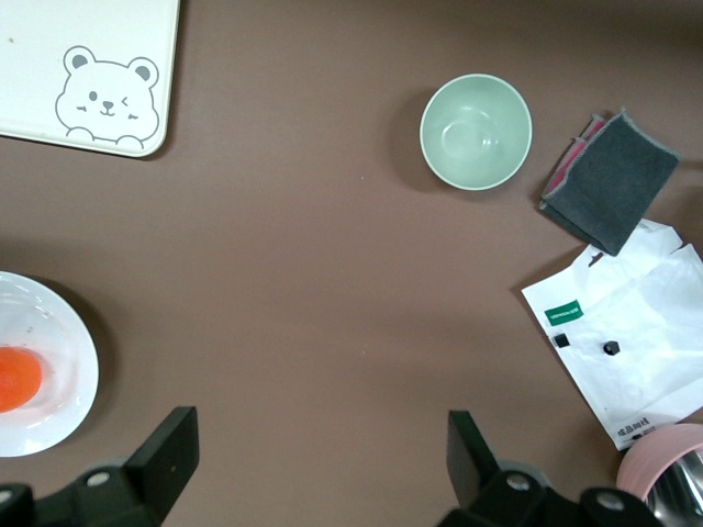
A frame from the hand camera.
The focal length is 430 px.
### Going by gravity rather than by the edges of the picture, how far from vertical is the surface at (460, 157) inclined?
about 83 deg

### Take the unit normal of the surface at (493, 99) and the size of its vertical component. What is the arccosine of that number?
about 55 deg

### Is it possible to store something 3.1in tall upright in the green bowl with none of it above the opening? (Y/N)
N

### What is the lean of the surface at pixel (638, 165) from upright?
about 87 deg

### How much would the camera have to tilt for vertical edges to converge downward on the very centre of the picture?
about 8 deg

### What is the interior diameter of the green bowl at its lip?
about 4.2in

